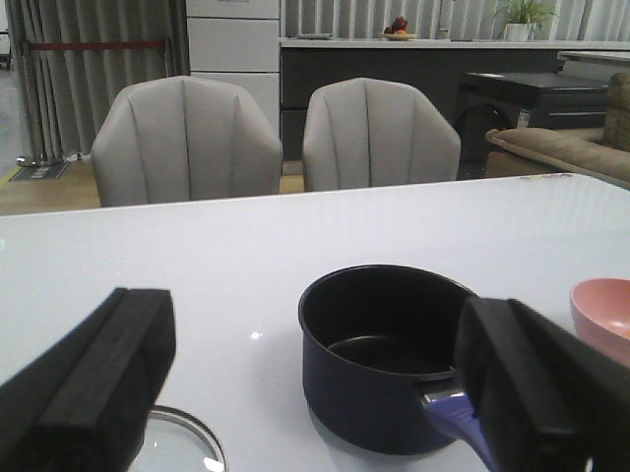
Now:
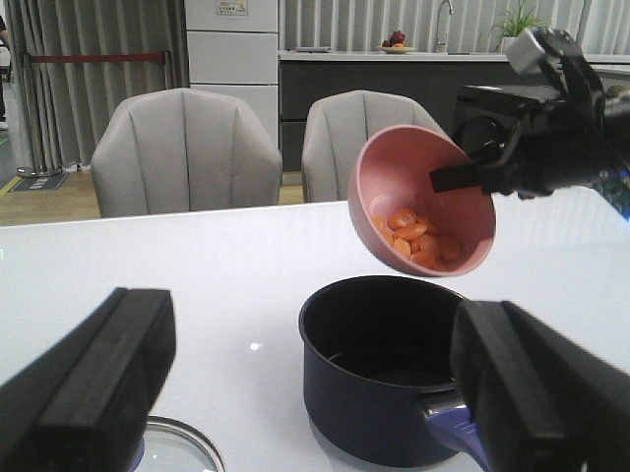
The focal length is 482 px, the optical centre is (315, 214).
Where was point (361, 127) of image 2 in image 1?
[362, 115]
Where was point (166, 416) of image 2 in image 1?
[168, 405]
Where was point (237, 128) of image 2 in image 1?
[238, 116]
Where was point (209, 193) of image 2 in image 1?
[209, 182]
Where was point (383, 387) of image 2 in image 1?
[381, 377]
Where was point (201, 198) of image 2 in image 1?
[201, 187]
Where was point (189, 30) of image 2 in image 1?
[189, 17]
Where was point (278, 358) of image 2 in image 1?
[278, 347]
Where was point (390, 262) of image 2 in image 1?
moved
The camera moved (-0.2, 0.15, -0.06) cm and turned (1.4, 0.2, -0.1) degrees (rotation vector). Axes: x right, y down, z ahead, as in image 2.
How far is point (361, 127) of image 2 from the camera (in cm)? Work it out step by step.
Match in image 1: (362, 115)
Lens distortion: small
With the camera's turn undone = (362, 115) rotated by (-1.4, -0.2, 0.1) degrees = (360, 127)
Shift in x = 360 − 361 = -1 px, too small to triangulate
Estimated depth ≈ 143.7 cm
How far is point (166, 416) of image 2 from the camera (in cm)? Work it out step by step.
Match in image 1: (168, 405)
Lens distortion: small
With the camera's turn undone = (168, 405) rotated by (-1.4, -0.2, 0.1) degrees = (164, 419)
Shift in y = 419 − 416 = 3 px, too small to triangulate
Estimated depth ≈ 42.9 cm
